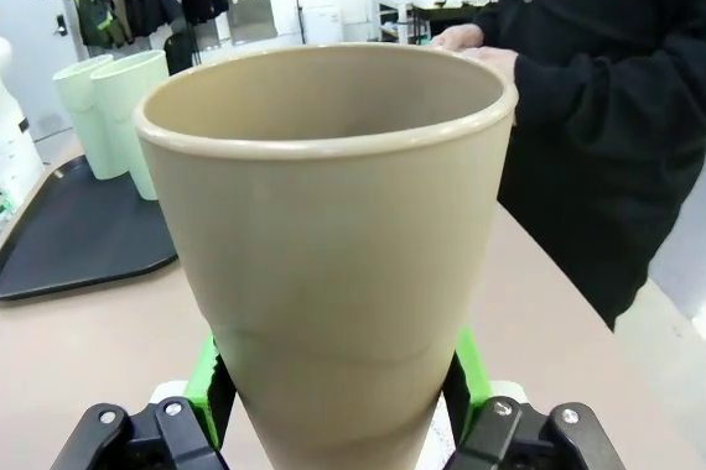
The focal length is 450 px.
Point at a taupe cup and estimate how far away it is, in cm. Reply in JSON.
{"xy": [325, 176], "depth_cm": 6.2}
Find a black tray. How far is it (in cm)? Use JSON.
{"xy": [86, 231], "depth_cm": 46.3}
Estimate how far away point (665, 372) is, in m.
1.055
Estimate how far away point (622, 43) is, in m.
0.396
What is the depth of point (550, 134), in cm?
46.3
